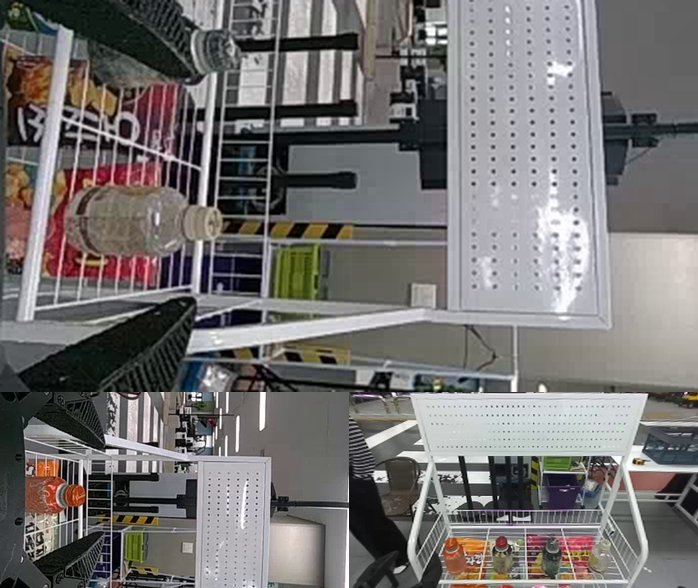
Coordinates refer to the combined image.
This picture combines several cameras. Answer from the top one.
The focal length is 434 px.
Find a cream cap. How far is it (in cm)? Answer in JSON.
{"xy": [203, 224], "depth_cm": 37.4}
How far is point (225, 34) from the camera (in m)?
0.399
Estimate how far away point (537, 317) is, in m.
0.513
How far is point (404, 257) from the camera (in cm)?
220.1
